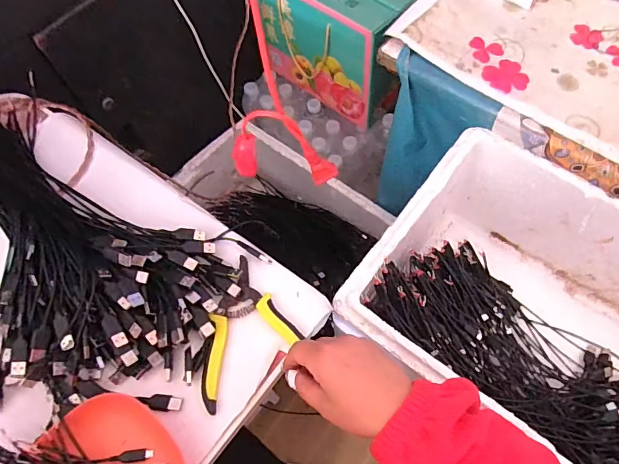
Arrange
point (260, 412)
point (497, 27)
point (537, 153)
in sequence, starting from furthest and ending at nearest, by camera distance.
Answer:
point (260, 412) > point (497, 27) > point (537, 153)

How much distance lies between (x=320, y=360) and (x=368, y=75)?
664 millimetres

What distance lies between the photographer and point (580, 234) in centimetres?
58.3

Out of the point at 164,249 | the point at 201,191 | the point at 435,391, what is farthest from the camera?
the point at 201,191

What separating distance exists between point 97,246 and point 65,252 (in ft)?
0.100

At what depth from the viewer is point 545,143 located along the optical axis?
0.550 metres

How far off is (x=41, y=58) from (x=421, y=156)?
616 mm

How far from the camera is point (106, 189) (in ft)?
1.932

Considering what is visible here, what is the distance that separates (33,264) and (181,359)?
185 mm

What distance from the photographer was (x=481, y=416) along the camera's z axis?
1.007 ft

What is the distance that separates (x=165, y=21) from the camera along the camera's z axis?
0.824m

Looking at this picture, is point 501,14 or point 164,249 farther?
point 501,14

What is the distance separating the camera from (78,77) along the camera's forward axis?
0.785 meters

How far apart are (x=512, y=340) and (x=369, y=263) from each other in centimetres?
26.5

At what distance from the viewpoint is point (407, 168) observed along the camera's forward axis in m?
0.776

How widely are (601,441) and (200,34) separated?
954 millimetres

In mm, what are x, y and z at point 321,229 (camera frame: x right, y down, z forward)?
(33, -2, 991)

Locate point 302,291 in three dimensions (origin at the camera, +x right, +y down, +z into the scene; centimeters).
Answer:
(-0.6, 7.0, 48.8)

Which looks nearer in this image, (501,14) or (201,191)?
(501,14)

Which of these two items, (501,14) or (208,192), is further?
(208,192)

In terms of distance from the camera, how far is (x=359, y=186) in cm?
103.4

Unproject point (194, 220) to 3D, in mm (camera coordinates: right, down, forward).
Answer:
(-136, -11, 541)

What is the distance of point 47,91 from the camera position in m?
0.756
